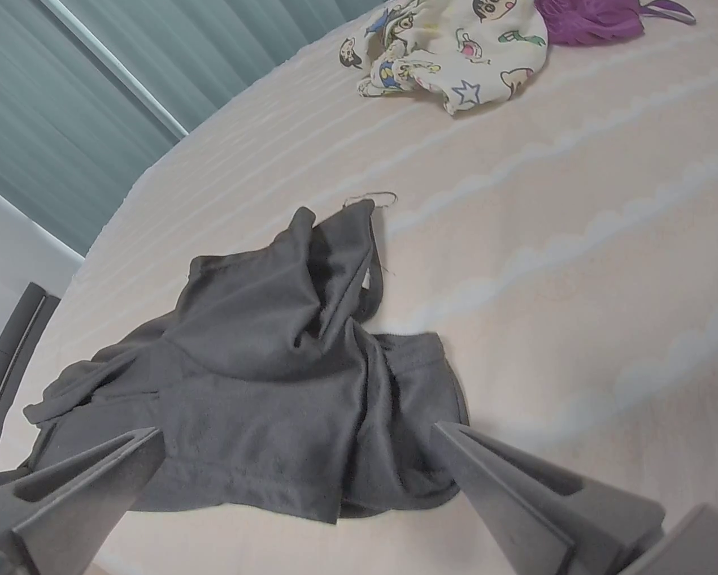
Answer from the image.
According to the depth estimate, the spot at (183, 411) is 6.4 inches from the camera.
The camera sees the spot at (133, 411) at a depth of 7.4 inches.
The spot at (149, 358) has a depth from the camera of 8.6 inches.
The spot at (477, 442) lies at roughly 3.2 inches from the camera.
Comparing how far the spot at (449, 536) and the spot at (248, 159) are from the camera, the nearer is the spot at (449, 536).
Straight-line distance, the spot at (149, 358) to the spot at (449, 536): 10.3 inches.
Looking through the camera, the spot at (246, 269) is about 8.6 inches away.
